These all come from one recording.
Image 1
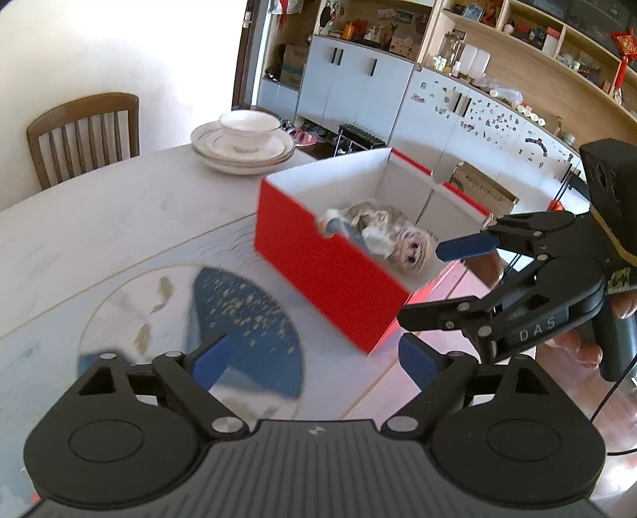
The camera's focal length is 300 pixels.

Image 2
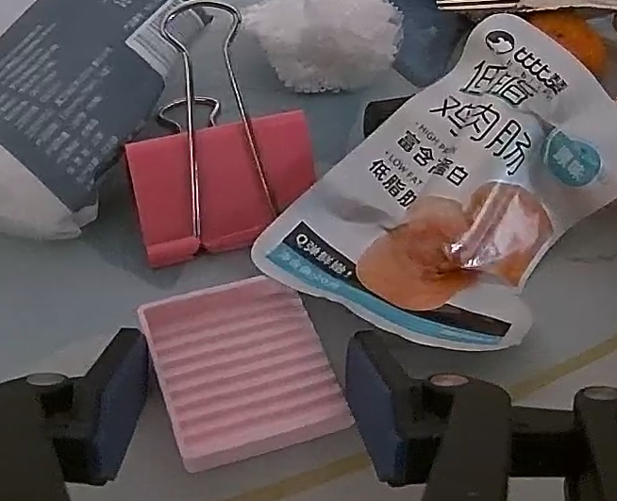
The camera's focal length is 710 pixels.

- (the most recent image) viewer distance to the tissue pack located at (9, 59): 18 centimetres
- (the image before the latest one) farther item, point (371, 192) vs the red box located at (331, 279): point (371, 192)
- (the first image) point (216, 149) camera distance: 50 centimetres
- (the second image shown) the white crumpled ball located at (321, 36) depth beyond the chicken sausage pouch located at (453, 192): 3 centimetres
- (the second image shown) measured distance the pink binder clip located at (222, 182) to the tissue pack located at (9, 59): 7 centimetres
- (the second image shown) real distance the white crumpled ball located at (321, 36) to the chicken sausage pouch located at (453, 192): 7 centimetres
